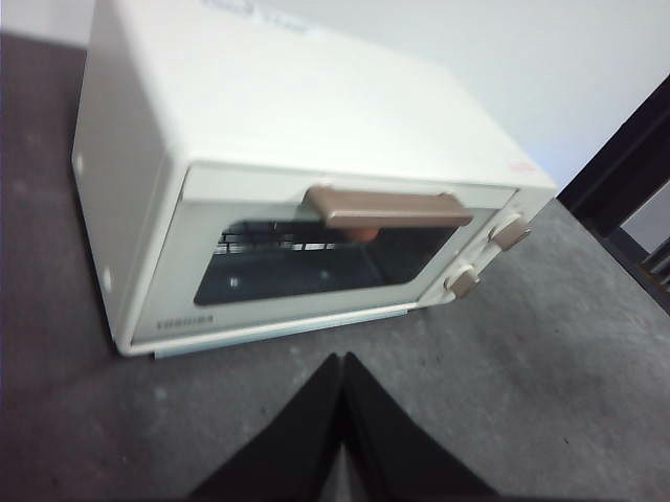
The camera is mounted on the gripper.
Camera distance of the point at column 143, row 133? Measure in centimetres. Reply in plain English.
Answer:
The camera sees the point at column 143, row 133 at a depth of 26.5 centimetres.
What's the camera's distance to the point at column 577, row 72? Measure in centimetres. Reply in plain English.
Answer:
The depth of the point at column 577, row 72 is 111.9 centimetres.
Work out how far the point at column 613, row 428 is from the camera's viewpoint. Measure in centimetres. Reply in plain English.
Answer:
Along the camera's viewing axis, the point at column 613, row 428 is 58.1 centimetres out.
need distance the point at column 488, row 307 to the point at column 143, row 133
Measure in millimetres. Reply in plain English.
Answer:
The actual distance between the point at column 488, row 307 and the point at column 143, row 133 is close to 504 millimetres.
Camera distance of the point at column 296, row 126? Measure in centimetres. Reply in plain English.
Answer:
Seen from the camera, the point at column 296, row 126 lies at a depth of 29.9 centimetres.
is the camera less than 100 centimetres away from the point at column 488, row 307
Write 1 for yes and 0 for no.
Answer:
1
